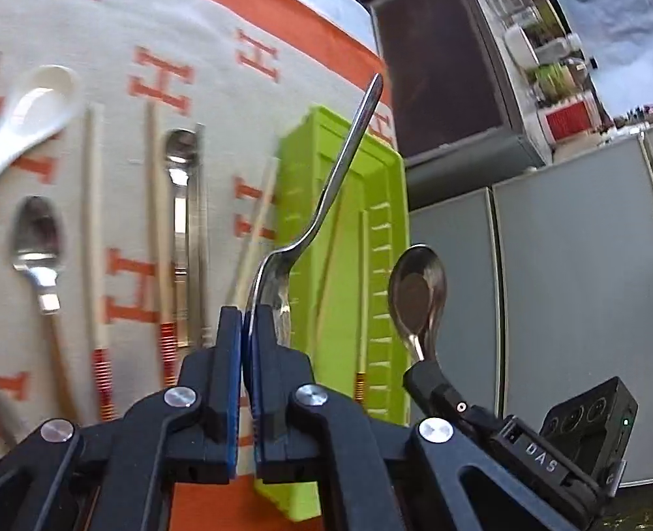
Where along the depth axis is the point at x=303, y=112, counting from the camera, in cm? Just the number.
35.6
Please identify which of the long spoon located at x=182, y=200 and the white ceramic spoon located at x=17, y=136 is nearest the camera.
white ceramic spoon
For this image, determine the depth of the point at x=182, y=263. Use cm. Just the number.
24.5
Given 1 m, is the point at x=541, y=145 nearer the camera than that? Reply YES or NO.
YES.
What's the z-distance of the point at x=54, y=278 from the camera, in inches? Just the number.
7.3
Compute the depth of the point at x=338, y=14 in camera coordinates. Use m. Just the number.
0.450
